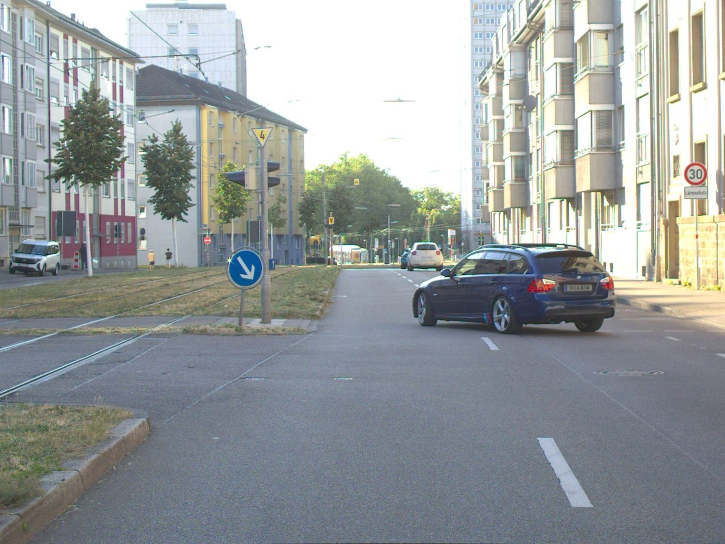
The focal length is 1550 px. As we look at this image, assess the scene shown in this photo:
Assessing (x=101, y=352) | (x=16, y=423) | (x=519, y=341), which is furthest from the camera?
(x=519, y=341)

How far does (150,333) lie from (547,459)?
14.2 meters

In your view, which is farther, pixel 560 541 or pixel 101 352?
pixel 101 352

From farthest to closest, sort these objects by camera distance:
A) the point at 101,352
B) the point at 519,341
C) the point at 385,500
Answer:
the point at 519,341
the point at 101,352
the point at 385,500

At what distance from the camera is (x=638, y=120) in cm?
5282

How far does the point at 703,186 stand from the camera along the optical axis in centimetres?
3906

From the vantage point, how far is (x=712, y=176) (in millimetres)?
38987

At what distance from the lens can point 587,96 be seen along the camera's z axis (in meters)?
62.9

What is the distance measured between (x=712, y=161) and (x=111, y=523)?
32996mm

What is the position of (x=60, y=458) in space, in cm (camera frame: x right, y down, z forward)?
(-187, 115, 966)

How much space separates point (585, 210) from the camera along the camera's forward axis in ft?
215

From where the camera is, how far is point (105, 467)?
9.51 metres

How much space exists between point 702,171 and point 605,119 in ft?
48.1

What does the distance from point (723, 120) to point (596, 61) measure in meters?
16.9

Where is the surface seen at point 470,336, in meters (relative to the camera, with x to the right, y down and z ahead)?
(1.66, 0.99, 23.89)

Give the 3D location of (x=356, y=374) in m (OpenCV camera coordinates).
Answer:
(-0.06, 1.11, 16.98)

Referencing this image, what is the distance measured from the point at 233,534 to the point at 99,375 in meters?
9.01

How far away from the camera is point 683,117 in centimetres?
4469

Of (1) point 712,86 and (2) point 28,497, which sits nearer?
(2) point 28,497

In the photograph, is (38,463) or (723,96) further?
(723,96)

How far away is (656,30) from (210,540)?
4324cm

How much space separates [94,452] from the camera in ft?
32.6

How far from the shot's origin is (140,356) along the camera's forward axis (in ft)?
63.3
